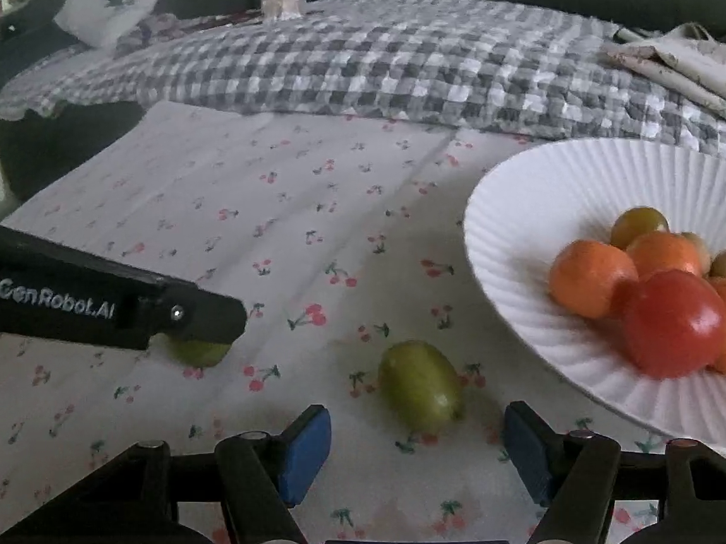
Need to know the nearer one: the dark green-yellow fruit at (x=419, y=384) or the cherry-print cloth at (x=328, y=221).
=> It's the dark green-yellow fruit.
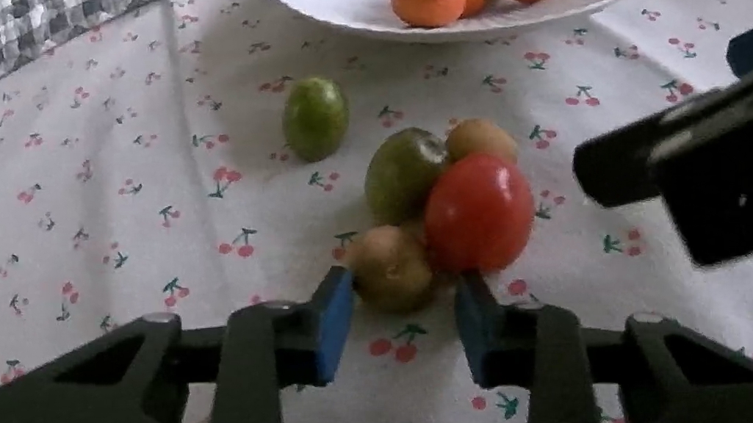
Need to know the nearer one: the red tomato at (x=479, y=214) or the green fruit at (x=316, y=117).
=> It's the red tomato.
